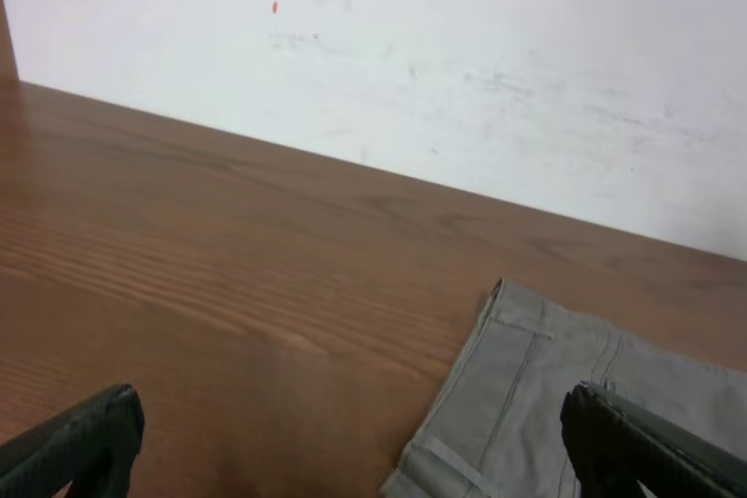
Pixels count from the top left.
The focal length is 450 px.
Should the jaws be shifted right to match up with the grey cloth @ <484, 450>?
Yep
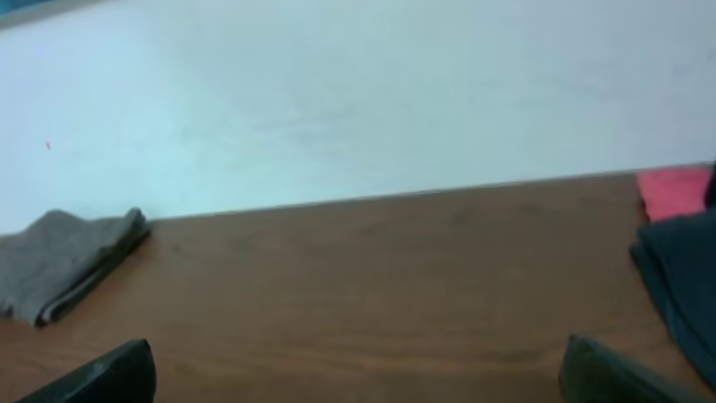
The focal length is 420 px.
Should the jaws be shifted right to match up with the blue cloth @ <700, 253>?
Yep
